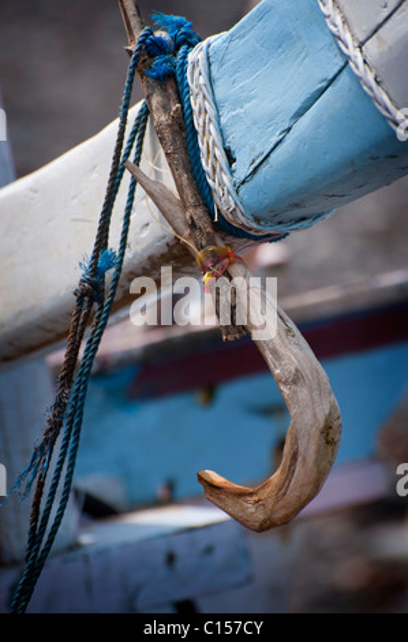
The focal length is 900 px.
The span of the blue twine knot near (168, 44) from edge to edge is 30 millimetres.
The physical width of the curved driftwood hook near (295, 392) comes out to 96 millimetres.
